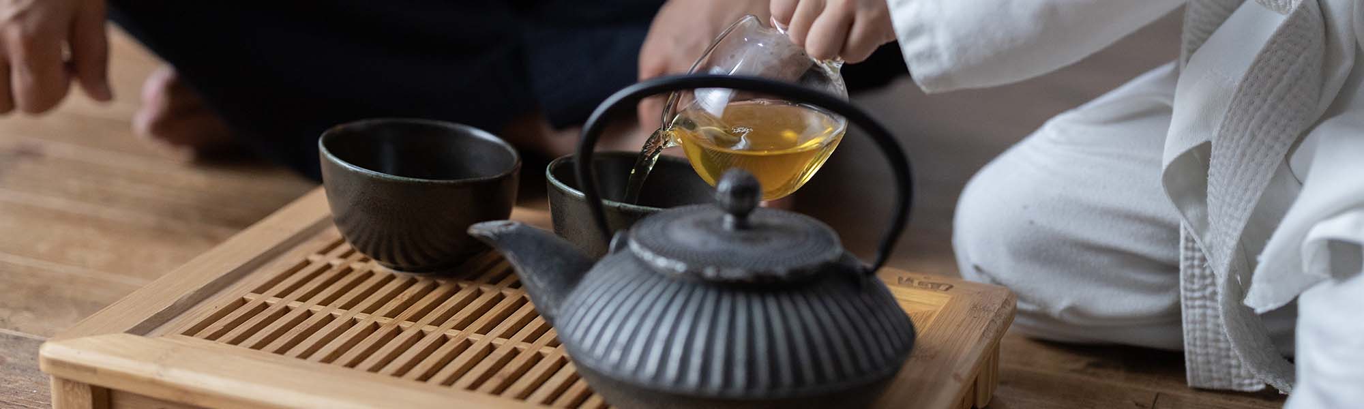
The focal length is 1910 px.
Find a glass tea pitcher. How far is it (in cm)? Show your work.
Pixel: (751, 116)
Edges: (631, 173), (841, 78)
Span in the image = √((841 - 631)² + (173 - 78)²) = 230 px
Actual span ≈ 10.4 cm
Depth = focal length × actual span / span in the image = 1910 × 10.4 / 230 = 86.4 cm
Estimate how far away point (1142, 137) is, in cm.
98.3
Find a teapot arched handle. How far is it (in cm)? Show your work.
Pixel: (750, 86)
Edges: (589, 116), (908, 162)
Span in the image = √((908 - 589)² + (162 - 116)²) = 322 px
Actual span ≈ 12.3 cm
Depth = focal length × actual span / span in the image = 1910 × 12.3 / 322 = 73.0 cm
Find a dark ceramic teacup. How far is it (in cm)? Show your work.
Pixel: (416, 188)
Edges: (322, 181), (514, 193)
Span in the image = √((514 - 322)² + (193 - 181)²) = 192 px
Actual span ≈ 8.9 cm
Depth = focal length × actual span / span in the image = 1910 × 8.9 / 192 = 88.5 cm
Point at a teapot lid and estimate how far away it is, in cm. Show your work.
Pixel: (735, 237)
Edges: (631, 234), (841, 248)
Span in the image = √((841 - 631)² + (248 - 234)²) = 210 px
Actual span ≈ 8.0 cm
Depth = focal length × actual span / span in the image = 1910 × 8.0 / 210 = 72.8 cm
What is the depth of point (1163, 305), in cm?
97.4
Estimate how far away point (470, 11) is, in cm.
129.1
